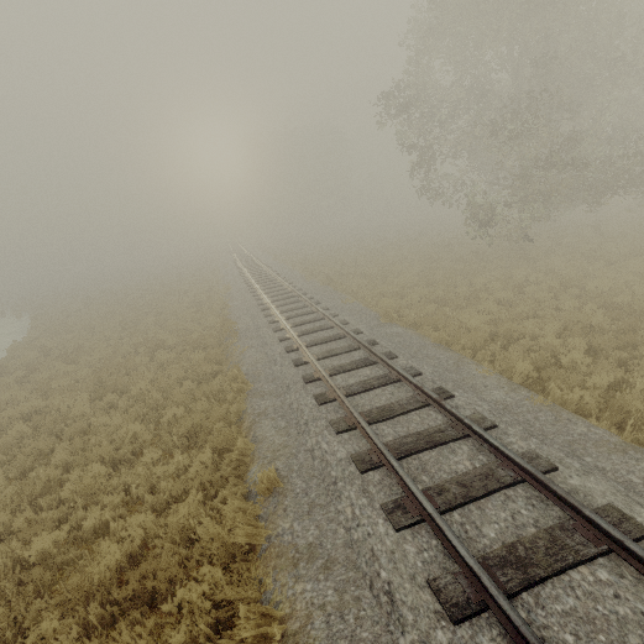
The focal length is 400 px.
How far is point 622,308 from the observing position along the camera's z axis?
12.2 meters

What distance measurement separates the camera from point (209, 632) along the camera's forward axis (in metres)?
4.85

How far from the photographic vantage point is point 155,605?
5.64m

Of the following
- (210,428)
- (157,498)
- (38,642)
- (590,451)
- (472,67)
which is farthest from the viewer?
(472,67)

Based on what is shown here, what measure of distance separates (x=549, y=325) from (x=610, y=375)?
2.87 meters

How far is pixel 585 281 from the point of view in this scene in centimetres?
1466

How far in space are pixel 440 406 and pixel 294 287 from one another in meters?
15.0

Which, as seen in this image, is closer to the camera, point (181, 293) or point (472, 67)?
point (472, 67)

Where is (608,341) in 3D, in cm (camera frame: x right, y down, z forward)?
(685, 44, 974)

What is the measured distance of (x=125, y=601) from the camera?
570 centimetres

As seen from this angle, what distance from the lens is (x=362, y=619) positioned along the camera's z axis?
175 inches

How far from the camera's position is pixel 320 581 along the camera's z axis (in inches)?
195

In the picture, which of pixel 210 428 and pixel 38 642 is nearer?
pixel 38 642

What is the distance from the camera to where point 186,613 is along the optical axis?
4941mm

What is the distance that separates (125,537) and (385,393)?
5427 mm

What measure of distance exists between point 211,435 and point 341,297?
10.8 meters

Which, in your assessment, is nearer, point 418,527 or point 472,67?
point 418,527

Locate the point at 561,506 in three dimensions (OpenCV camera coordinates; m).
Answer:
(2.93, 2.24, 5.11)

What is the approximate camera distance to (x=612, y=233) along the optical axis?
22.0 meters

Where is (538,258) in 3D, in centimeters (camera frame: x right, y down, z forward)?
(1043, -311, 1930)

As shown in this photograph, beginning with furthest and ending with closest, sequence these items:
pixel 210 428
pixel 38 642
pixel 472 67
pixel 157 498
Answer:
pixel 472 67, pixel 210 428, pixel 157 498, pixel 38 642

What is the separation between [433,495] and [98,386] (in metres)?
11.9
